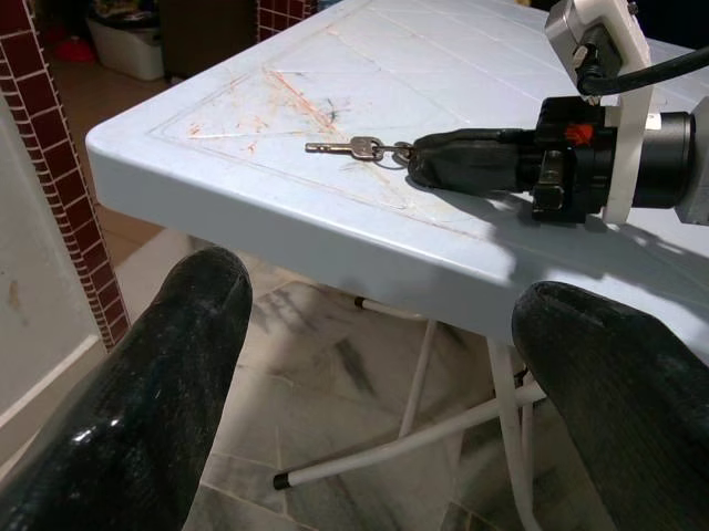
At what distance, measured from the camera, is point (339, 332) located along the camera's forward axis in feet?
3.414

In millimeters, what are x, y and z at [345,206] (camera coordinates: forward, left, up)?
(242, 7, 31)

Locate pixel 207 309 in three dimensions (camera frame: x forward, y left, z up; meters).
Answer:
(0.075, 0.025, -0.008)

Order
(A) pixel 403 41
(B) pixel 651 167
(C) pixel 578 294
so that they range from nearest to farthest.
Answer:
(C) pixel 578 294
(B) pixel 651 167
(A) pixel 403 41

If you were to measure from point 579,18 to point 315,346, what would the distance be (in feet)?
2.923

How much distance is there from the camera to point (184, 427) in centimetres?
6.5

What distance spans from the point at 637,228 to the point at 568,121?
0.310 feet

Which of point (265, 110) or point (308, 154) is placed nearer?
point (308, 154)

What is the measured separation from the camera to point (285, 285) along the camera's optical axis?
1.124 metres

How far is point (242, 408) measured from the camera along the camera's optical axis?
88.6 cm

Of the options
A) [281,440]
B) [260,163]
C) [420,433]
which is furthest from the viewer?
[281,440]

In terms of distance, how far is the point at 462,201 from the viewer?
0.260 m

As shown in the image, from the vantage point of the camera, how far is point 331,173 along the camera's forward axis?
265 mm

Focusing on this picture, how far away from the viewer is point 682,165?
204 mm

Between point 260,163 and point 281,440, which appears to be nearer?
point 260,163

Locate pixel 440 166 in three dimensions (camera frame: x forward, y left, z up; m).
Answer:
(0.256, -0.047, 0.055)

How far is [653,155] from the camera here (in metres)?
0.206

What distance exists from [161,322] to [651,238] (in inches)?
10.99

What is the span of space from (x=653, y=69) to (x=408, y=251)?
0.121m

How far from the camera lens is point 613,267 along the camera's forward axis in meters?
0.234

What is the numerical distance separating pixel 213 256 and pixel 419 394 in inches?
31.36

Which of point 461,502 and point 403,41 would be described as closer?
point 403,41

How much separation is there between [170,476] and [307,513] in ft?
2.731
